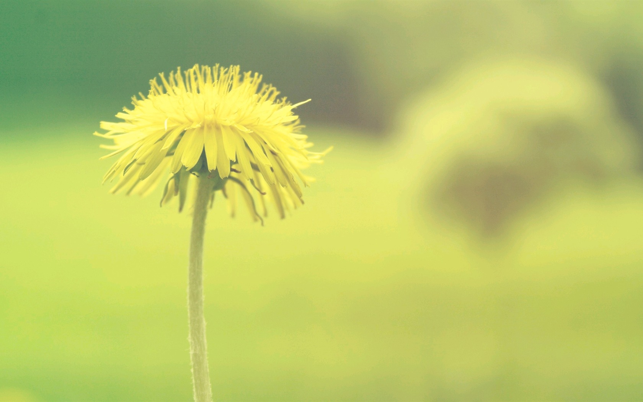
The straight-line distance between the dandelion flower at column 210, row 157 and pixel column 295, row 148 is 16 millimetres.
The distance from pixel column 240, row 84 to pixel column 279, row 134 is 13 millimetres.
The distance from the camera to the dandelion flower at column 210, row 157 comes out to 95 millimetres.
